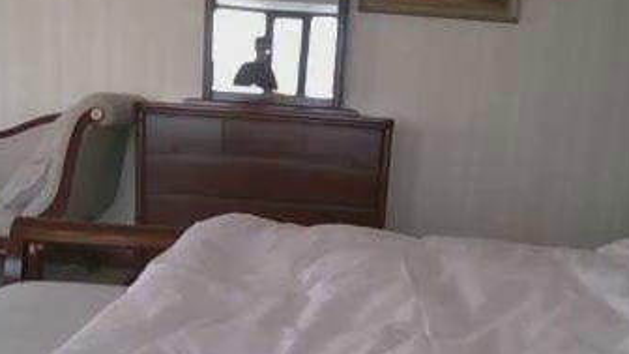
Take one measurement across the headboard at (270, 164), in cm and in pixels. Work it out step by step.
Physical size ≈ 114.1 cm
Edges: (135, 163), (388, 165)
Size in the image = √((388 - 135)² + (165 - 163)²) = 253 px
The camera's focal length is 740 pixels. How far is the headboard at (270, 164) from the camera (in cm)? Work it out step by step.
Depth = focal length · physical size / size in the image = 740 · 114.1 / 253 = 333.7 cm
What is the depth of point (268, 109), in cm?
332.5
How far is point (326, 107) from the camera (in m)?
3.69
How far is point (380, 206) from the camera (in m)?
3.39
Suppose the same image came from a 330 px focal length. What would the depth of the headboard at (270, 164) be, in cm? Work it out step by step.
Depth = focal length · physical size / size in the image = 330 · 114.1 / 253 = 148.8 cm
